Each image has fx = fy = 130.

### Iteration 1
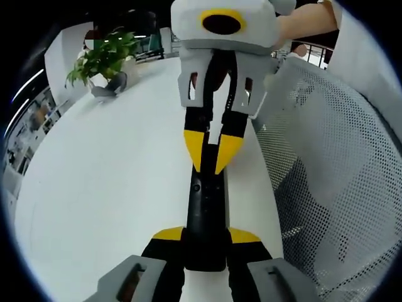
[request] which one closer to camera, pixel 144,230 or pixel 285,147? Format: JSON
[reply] {"estimate": "pixel 144,230"}

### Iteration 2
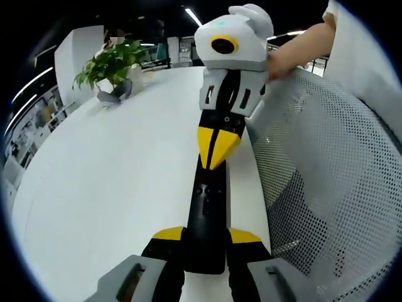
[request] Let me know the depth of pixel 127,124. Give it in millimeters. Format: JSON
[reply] {"estimate_mm": 277}
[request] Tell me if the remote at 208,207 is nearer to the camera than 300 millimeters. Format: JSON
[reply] {"estimate": true}
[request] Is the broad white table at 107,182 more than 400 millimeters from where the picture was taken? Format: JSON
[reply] {"estimate": false}
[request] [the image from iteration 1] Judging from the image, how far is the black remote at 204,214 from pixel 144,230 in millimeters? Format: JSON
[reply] {"estimate_mm": 71}
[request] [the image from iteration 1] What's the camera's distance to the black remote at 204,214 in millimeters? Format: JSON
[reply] {"estimate_mm": 120}
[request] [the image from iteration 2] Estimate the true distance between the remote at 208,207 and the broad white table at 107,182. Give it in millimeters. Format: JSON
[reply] {"estimate_mm": 158}
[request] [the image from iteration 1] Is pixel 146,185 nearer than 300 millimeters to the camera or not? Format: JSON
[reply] {"estimate": true}
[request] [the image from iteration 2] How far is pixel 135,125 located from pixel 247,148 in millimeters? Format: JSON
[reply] {"estimate_mm": 252}
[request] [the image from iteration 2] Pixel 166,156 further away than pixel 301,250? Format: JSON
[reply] {"estimate": true}
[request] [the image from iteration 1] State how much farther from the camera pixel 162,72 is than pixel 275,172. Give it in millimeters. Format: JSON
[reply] {"estimate_mm": 339}
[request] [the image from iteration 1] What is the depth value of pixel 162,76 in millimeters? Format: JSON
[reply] {"estimate_mm": 476}
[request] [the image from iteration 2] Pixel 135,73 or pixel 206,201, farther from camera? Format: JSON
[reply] {"estimate": "pixel 135,73"}
